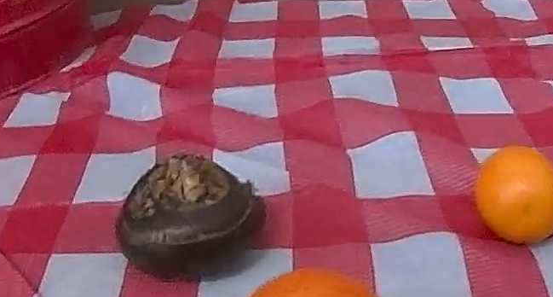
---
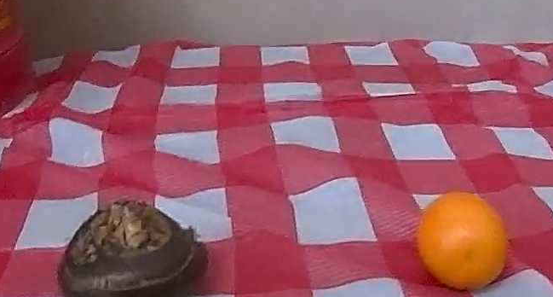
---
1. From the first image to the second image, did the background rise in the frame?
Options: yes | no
no
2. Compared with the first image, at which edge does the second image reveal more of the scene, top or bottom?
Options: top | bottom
top
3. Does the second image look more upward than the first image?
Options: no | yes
yes
